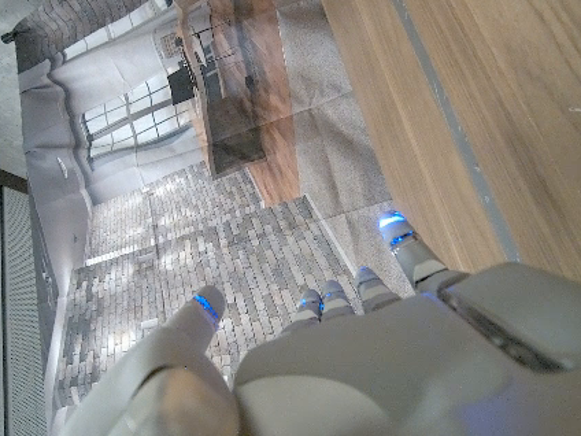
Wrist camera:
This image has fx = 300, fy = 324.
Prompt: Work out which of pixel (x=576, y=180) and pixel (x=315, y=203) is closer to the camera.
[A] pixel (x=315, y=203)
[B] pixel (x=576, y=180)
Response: B

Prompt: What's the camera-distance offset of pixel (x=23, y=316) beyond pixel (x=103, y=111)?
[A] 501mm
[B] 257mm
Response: A

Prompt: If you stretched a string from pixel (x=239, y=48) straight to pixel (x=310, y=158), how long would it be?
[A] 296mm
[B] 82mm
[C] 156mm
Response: A

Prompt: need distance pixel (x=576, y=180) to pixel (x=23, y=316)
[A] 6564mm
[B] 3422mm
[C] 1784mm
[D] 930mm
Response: C

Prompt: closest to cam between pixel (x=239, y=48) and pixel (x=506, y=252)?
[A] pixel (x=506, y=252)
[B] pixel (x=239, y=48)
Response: A

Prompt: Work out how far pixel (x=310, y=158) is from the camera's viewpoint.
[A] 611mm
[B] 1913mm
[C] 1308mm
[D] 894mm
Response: A

